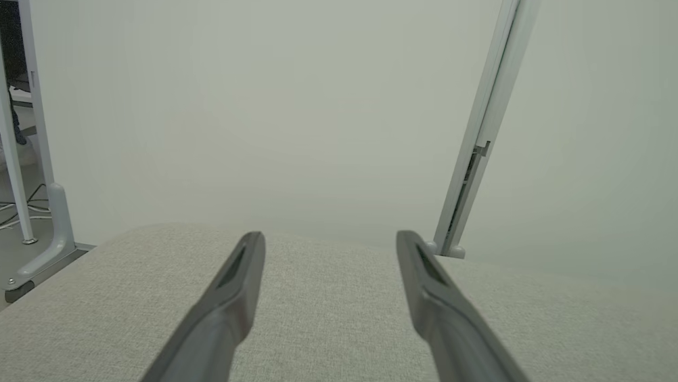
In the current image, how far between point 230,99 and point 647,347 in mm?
735

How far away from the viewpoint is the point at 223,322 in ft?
0.243

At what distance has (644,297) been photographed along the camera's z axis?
0.443 m

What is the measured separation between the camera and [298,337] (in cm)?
27.9

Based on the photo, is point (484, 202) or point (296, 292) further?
point (484, 202)

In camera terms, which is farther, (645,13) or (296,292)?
(645,13)

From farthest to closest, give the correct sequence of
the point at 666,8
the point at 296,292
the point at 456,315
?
the point at 666,8
the point at 296,292
the point at 456,315

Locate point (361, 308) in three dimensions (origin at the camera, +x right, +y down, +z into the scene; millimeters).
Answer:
(22, 116, 326)

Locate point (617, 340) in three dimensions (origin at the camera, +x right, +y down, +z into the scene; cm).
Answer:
(28.3, 15.2, 32.9)

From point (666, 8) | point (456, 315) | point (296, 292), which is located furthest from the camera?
point (666, 8)

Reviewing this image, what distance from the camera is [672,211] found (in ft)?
2.356

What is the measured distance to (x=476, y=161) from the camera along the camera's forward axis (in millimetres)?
712

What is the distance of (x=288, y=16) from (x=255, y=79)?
0.441 ft

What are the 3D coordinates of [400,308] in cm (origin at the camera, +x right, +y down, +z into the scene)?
(6.2, 11.8, 33.3)

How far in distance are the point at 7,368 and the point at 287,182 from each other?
0.560 metres

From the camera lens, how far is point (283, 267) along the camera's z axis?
0.386 meters

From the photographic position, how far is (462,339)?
65mm

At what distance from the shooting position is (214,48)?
0.644m

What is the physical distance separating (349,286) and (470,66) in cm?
49.6

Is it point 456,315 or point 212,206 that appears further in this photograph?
point 212,206

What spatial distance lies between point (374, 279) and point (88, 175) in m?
0.761

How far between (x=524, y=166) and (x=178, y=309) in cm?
69.7

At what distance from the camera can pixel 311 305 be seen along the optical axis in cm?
32.3
